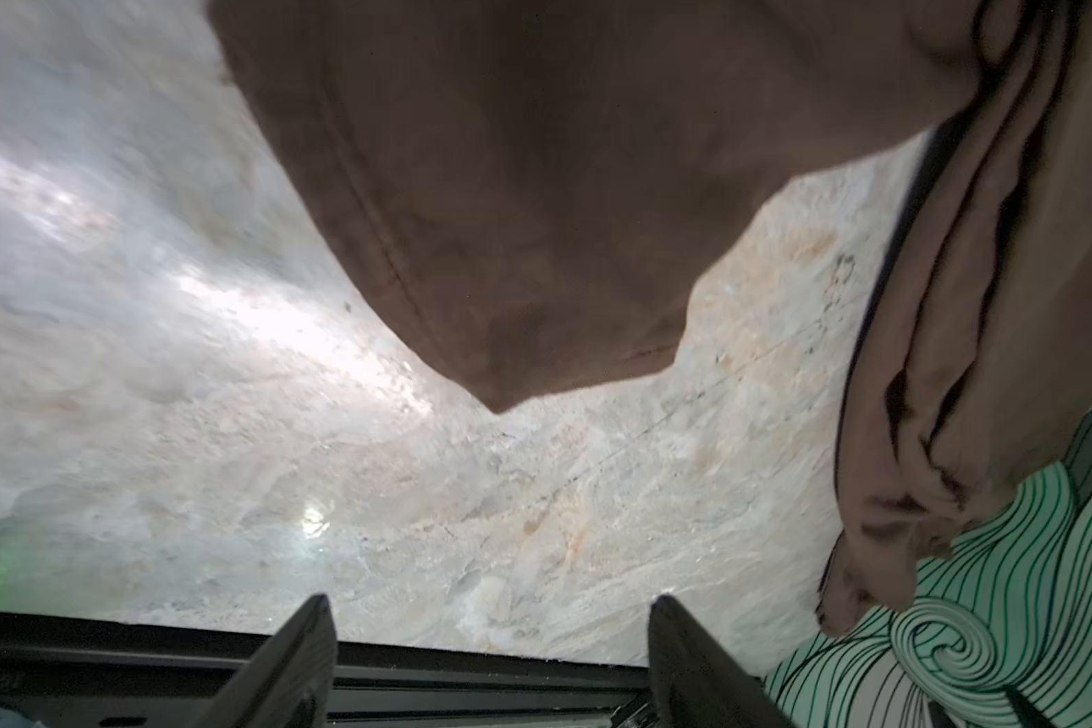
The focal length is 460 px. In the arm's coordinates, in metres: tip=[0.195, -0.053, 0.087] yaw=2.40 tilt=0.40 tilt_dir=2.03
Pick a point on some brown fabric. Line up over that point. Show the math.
Brown fabric: at (1026, 274)
Where the gripper would land: (395, 375)
Error right in the picture ≈ 0.292 m
Error up in the picture ≈ 0.001 m
Picture right, in the arm's axes = (cos(yaw), sin(yaw)) = (cos(2.40), sin(2.40)) = (-0.737, 0.675)
Picture up, in the arm's axes = (-sin(yaw), cos(yaw)) = (-0.675, -0.737)
Move = error right × picture right + error up × picture up = 0.292 × (-0.737, 0.675) + 0.001 × (-0.675, -0.737) = (-0.216, 0.196) m
New position = tip + move = (0.195, -0.053) + (-0.216, 0.196) = (-0.021, 0.143) m
Length of the move = √((-0.216)² + 0.196²) = 0.292 m
Already lined up (within 0.02 m)? 0.292 ≥ 0.02, so no
